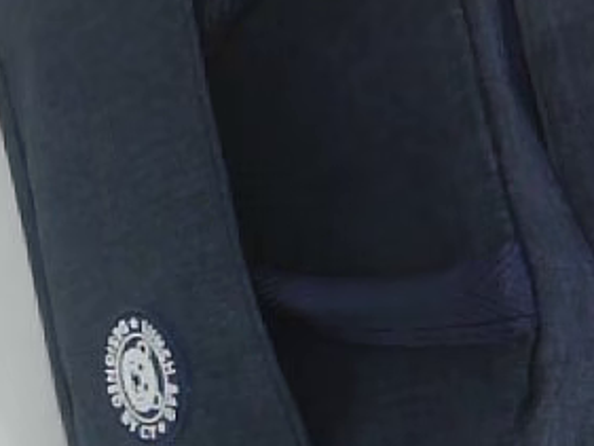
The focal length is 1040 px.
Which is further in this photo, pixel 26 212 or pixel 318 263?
pixel 26 212

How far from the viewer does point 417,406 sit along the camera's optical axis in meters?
0.23

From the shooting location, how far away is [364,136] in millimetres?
241

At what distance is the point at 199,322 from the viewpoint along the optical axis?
0.27 m

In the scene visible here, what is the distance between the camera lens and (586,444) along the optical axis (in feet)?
0.73

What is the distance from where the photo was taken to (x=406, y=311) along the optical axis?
0.22 m

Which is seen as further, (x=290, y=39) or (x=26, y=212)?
(x=26, y=212)

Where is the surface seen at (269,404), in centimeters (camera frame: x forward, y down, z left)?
(25.3, 4.4, 0.7)

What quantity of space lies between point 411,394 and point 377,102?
6.7 centimetres

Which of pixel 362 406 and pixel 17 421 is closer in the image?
pixel 362 406

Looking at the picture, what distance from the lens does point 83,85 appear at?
0.31 meters

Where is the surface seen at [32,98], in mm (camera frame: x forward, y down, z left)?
(342, -38, 80)

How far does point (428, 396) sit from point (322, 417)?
1.35 inches

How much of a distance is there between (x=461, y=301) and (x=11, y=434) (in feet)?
0.60

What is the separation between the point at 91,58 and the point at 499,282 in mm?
153

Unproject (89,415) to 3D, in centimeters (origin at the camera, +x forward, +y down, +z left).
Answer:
(32.2, 5.8, 6.1)

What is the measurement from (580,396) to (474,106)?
6.6 centimetres

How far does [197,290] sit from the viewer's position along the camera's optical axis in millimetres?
269

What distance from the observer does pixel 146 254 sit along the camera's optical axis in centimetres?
28.8

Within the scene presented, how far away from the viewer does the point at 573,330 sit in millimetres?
214

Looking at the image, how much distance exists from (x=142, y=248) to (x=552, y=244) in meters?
0.12
